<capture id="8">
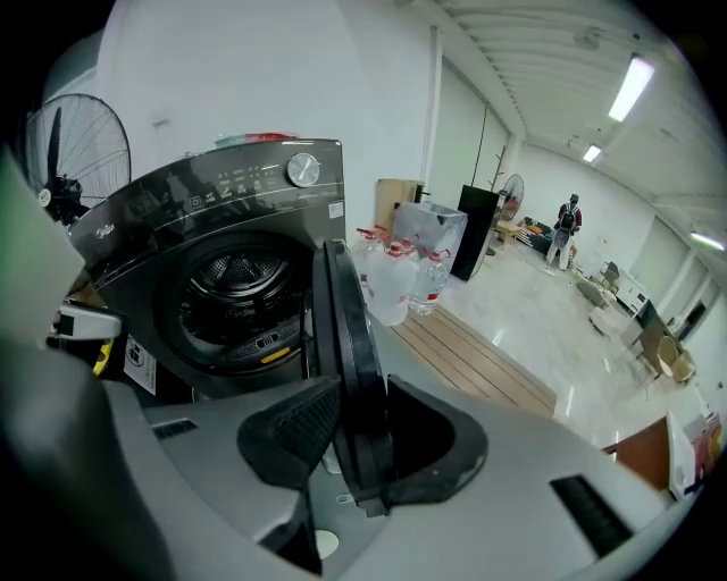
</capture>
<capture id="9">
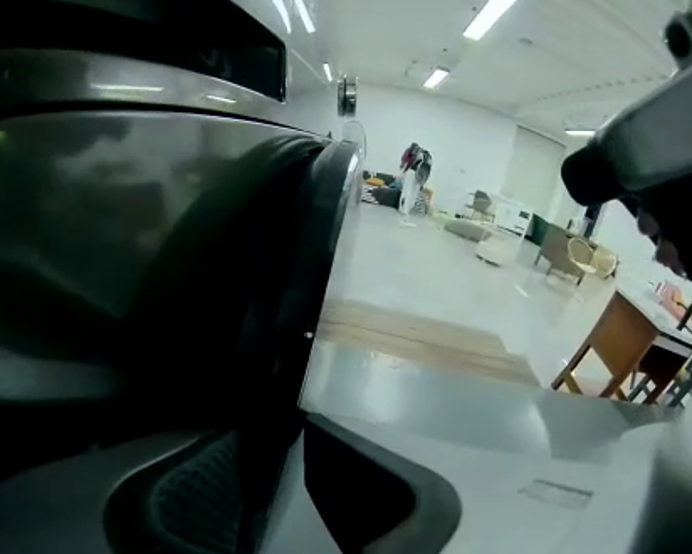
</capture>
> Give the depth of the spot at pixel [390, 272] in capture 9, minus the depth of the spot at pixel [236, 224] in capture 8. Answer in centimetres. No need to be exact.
201 cm
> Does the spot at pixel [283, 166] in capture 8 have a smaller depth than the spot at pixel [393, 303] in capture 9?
yes
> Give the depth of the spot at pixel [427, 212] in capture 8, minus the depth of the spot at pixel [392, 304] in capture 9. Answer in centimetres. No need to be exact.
-56 cm
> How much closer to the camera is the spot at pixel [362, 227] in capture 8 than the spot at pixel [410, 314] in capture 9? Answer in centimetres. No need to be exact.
32 cm
